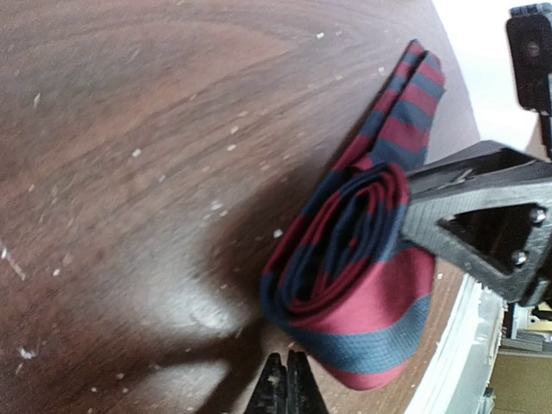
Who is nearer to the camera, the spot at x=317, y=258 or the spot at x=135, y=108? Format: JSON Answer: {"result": "spot at x=135, y=108"}
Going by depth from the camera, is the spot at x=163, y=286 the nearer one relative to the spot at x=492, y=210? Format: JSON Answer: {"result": true}
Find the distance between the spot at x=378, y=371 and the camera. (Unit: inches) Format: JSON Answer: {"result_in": 3.4}
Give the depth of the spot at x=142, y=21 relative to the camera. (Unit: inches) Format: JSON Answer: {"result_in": 2.9}
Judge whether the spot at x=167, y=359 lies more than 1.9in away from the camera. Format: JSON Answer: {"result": true}
